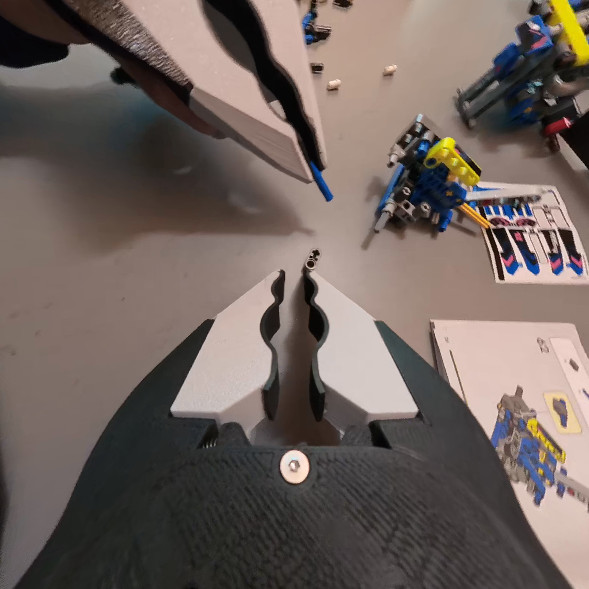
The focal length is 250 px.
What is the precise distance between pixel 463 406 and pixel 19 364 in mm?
194

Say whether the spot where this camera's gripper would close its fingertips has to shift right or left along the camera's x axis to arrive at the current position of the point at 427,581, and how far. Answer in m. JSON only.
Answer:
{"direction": "right", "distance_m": 0.020}

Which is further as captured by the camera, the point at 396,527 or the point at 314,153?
the point at 314,153

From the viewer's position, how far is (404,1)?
250 mm

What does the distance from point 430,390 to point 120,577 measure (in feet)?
0.240

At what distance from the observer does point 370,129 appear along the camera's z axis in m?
0.198

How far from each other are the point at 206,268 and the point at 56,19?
0.121 meters

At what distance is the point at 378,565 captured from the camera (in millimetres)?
38

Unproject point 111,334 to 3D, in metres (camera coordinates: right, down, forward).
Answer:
(-0.099, 0.022, 0.134)

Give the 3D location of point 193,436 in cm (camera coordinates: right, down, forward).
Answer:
(-2.4, 3.3, 5.8)

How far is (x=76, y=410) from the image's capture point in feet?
0.403

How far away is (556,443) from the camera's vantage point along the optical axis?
0.136 metres

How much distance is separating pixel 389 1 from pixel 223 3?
25.9cm

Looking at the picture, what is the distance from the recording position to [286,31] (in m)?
0.104

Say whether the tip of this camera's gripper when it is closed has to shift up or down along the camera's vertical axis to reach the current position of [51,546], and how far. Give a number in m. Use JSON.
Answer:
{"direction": "down", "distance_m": 0.058}

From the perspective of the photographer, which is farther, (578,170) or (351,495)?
(578,170)

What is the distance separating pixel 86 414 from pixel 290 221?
0.510ft

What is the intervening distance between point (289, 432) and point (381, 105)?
256 millimetres

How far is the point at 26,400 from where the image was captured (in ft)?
0.398

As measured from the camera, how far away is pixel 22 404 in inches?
4.76

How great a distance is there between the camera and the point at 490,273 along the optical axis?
0.175m

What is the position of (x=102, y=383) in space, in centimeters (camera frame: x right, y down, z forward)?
(-9.9, 4.6, 12.8)

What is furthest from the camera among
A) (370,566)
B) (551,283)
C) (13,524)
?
(551,283)

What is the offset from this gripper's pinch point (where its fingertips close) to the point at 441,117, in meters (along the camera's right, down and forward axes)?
(0.126, -0.137, 0.059)

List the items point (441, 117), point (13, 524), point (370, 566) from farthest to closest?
point (441, 117), point (13, 524), point (370, 566)

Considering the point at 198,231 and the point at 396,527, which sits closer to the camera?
the point at 396,527

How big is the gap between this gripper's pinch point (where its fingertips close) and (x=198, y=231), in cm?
6.6
